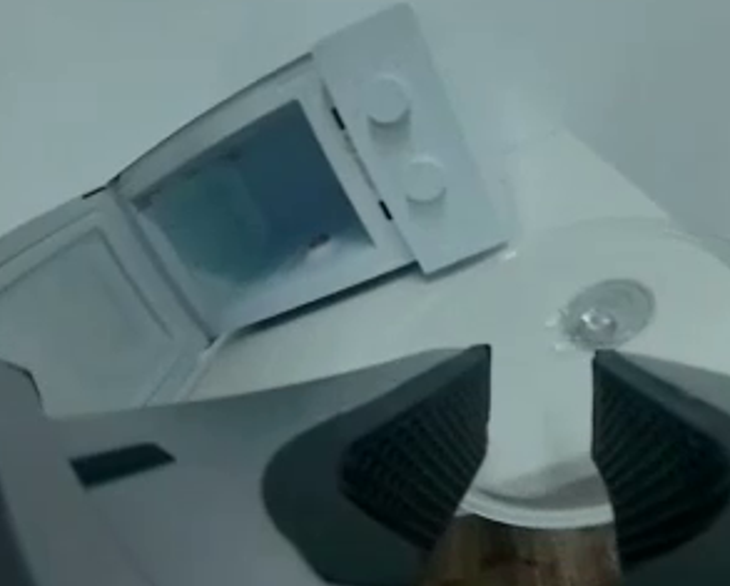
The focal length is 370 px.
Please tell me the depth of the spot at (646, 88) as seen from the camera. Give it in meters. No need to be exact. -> 0.48
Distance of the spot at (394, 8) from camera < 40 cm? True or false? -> True.
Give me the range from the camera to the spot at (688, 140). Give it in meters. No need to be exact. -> 0.51
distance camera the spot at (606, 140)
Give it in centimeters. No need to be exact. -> 56
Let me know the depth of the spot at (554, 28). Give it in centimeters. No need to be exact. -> 49
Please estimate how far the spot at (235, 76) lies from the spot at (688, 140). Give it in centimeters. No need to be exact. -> 95
